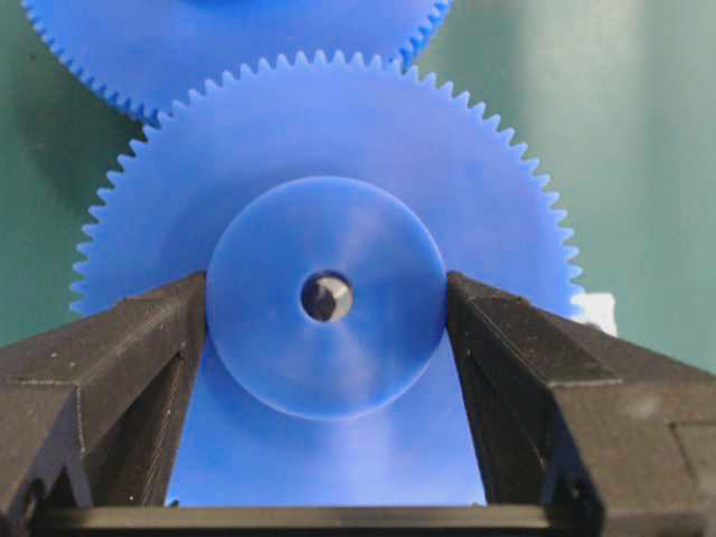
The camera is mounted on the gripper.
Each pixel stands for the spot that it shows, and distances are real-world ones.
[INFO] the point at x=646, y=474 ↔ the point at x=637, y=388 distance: 0.013 m
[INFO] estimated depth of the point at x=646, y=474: 0.086 m
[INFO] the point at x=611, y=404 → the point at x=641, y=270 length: 0.134 m
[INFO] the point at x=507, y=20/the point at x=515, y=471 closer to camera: the point at x=515, y=471
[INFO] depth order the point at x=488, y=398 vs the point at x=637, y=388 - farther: the point at x=488, y=398
